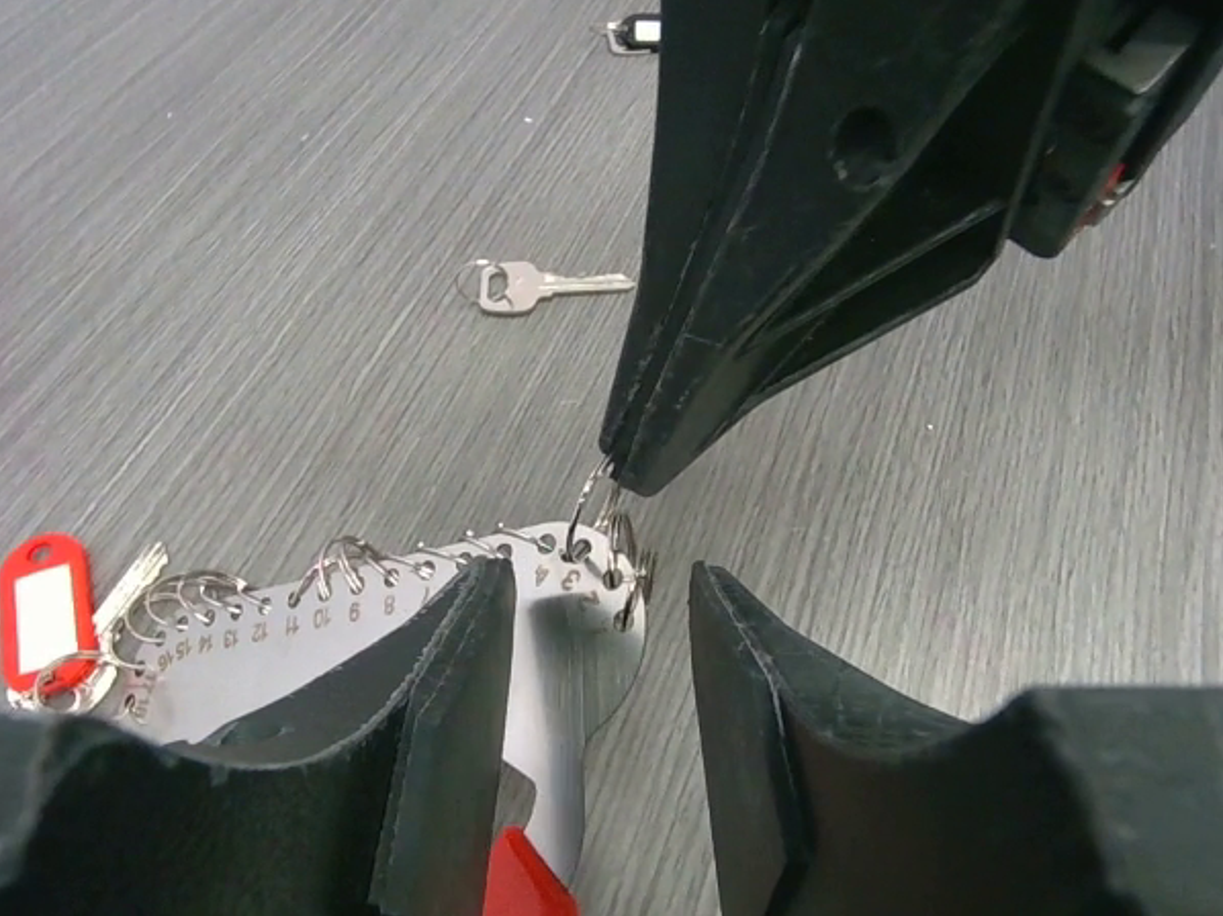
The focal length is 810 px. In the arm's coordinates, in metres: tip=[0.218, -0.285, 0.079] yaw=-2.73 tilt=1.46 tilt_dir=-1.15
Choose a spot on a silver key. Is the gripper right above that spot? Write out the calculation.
Silver key: at (524, 289)
Spot straight below the gripper: (605, 605)
Gap right in the image ≈ -0.031 m
Gap up in the image ≈ 0.140 m
Image right, in the arm's axes = (cos(yaw), sin(yaw)) = (cos(-2.73), sin(-2.73)) = (-0.916, -0.400)
Image up, in the arm's axes = (-sin(yaw), cos(yaw)) = (0.400, -0.916)
Move = gap right · image right + gap up · image up = -0.031 · (-0.916, -0.400) + 0.140 · (0.400, -0.916) = (0.084, -0.116) m
New position = tip + move = (0.218, -0.285) + (0.084, -0.116) = (0.302, -0.401) m
Distance to move = √(0.084² + (-0.116)²) = 0.143 m
Lined up (within 0.02 m)? 0.143 ≥ 0.02, so no
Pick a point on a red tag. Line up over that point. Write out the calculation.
Red tag: at (48, 602)
Spot straight below the gripper: (605, 605)
Gap right in the image ≈ -0.156 m
Gap up in the image ≈ 0.025 m
Image right, in the arm's axes = (cos(yaw), sin(yaw)) = (cos(-2.73), sin(-2.73)) = (-0.916, -0.400)
Image up, in the arm's axes = (-sin(yaw), cos(yaw)) = (0.400, -0.916)
Move = gap right · image right + gap up · image up = -0.156 · (-0.916, -0.400) + 0.025 · (0.400, -0.916) = (0.153, 0.040) m
New position = tip + move = (0.218, -0.285) + (0.153, 0.040) = (0.371, -0.245) m
Distance to move = √(0.153² + 0.040²) = 0.158 m
Lined up already (within 0.02 m)? 0.158 ≥ 0.02, so no
